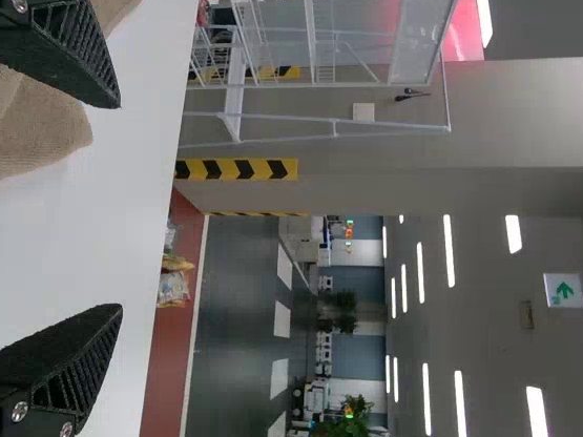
What's the camera depth reading for the towel near (20, 128)?
a: 0.3 meters
b: 0.2 meters
c: 0.1 meters
=> a
Between pixel (399, 306) and pixel (143, 378), which is further from where the shot was taken?
a: pixel (399, 306)
b: pixel (143, 378)
=> a
What's the z-distance of pixel (259, 282) from the camera?
a: 5.4 meters
b: 1.3 meters
c: 2.6 meters
=> a
Is pixel (2, 314) in excess of 0.2 meters from the lens?
a: Yes
b: No
=> a
